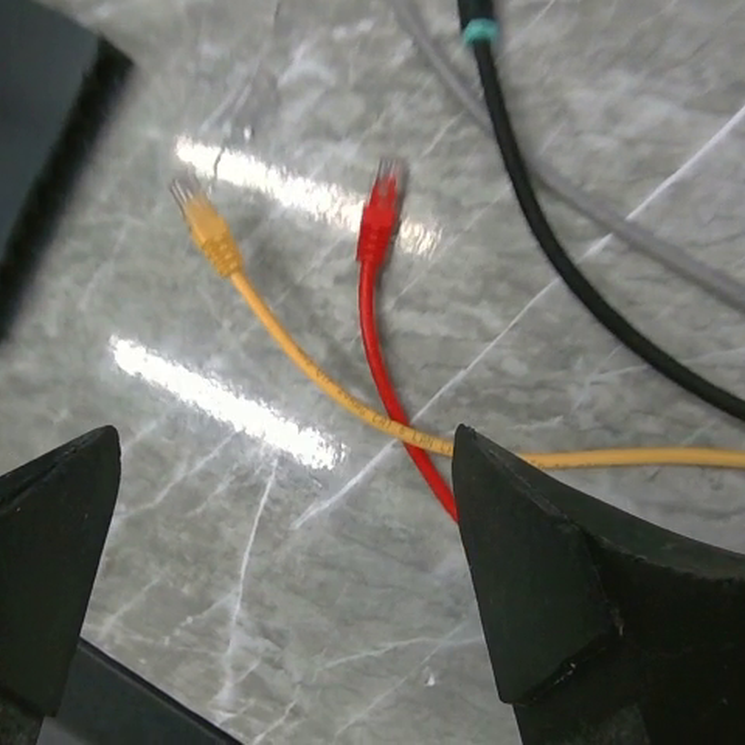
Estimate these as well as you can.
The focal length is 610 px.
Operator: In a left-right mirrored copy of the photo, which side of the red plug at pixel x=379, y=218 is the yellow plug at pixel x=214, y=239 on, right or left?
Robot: right
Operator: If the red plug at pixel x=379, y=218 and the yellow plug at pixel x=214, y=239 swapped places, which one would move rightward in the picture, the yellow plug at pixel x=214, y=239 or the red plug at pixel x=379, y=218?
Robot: the yellow plug
